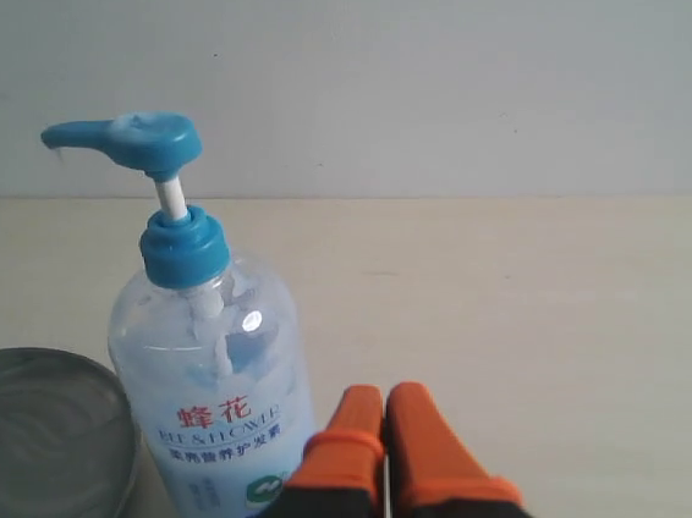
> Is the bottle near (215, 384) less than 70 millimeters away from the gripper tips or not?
No.
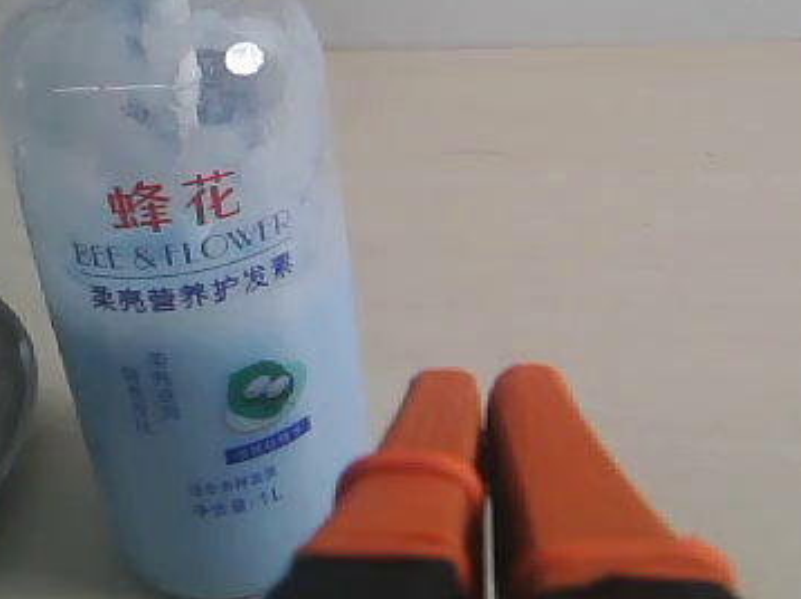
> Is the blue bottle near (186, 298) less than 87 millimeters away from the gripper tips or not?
No.
